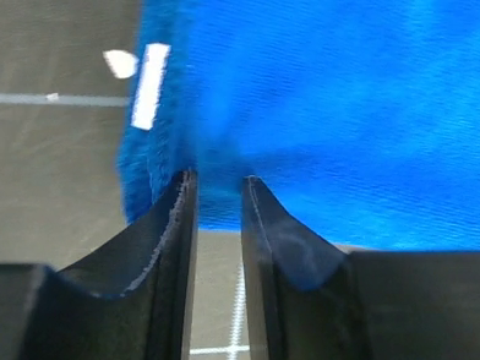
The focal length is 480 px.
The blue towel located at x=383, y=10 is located 7.3 centimetres from the end effector's fingertips.
